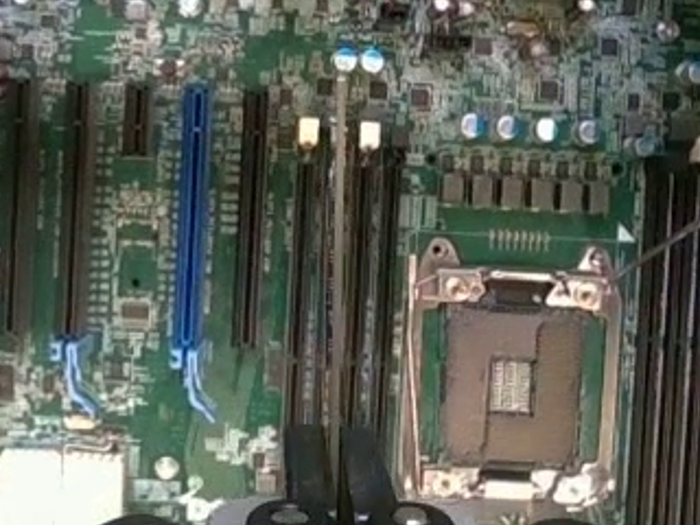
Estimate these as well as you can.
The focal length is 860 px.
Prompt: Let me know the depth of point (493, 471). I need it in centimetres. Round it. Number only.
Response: 32

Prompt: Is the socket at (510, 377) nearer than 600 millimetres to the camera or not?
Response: yes

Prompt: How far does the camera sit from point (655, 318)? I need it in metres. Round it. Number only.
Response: 0.32

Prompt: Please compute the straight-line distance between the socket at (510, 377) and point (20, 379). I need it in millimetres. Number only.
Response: 175

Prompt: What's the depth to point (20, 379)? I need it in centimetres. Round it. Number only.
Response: 30

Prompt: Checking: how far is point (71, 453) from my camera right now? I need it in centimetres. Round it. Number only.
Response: 30

